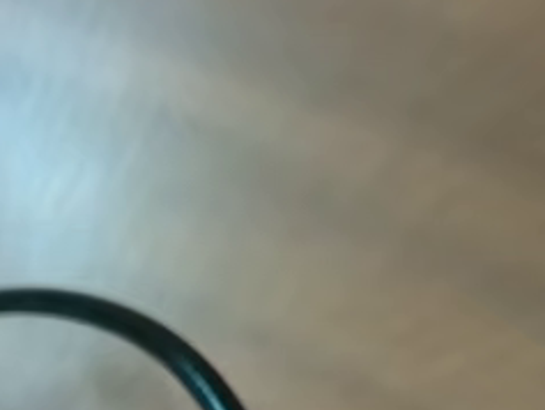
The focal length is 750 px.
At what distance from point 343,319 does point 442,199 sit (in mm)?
60

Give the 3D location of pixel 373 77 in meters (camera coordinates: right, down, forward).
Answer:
(0.042, -0.052, 0.309)

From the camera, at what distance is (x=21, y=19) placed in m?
0.349

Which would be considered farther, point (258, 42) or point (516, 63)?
point (258, 42)

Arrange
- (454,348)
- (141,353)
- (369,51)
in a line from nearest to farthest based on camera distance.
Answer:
(454,348)
(141,353)
(369,51)

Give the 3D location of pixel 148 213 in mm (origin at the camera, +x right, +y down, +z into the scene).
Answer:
(-50, 4, 308)

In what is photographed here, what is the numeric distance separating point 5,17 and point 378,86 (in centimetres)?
17.4

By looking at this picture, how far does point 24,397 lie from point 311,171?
0.145m

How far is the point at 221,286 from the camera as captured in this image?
0.962 feet

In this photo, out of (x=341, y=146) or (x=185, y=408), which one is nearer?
(x=185, y=408)

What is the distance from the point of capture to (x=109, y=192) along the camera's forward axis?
31.5 centimetres

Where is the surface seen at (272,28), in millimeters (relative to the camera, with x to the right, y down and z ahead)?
(1, -74, 324)

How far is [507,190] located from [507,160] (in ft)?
0.040

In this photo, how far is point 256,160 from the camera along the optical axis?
1.007ft

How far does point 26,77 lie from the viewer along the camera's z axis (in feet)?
1.113

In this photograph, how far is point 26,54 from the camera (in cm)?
34.3

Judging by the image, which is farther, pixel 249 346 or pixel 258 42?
pixel 258 42

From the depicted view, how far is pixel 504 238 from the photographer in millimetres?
279

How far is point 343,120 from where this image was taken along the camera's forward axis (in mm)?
305

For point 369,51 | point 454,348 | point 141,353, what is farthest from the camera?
point 369,51

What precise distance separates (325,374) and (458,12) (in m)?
0.157

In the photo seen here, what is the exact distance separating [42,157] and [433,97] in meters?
0.166

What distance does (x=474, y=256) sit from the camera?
0.913 ft
